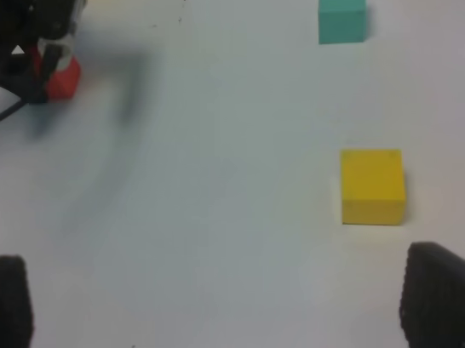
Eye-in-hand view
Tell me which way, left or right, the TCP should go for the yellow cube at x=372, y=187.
Right, as far as I can tell.
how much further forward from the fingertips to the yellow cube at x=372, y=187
Estimated 19.6cm.
